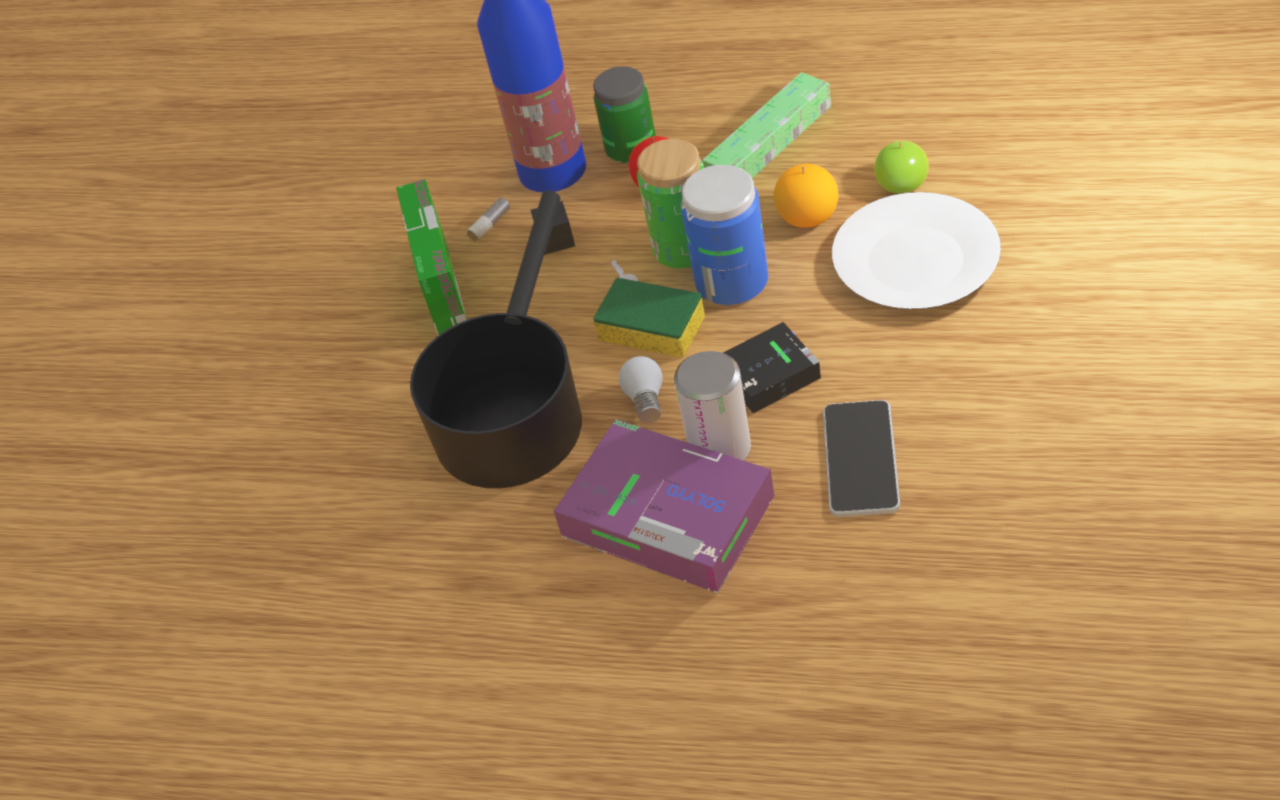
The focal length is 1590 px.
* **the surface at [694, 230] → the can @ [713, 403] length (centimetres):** 25
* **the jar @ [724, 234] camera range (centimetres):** 173
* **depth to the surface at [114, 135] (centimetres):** 221
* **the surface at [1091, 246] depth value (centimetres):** 179
